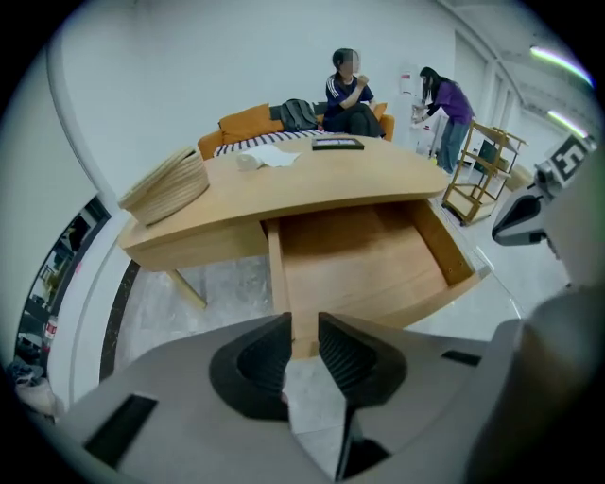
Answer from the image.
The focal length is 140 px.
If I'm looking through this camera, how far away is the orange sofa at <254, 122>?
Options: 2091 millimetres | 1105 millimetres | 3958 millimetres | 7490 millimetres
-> 1105 millimetres
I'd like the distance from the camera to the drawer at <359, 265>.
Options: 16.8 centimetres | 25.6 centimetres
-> 25.6 centimetres
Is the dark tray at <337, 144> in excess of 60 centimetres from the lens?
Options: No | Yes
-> No
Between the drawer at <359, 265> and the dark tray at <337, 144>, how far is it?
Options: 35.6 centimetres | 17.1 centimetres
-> 35.6 centimetres
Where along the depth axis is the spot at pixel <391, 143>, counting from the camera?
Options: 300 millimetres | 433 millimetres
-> 433 millimetres
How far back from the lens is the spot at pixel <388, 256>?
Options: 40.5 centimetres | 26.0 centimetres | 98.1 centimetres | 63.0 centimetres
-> 26.0 centimetres
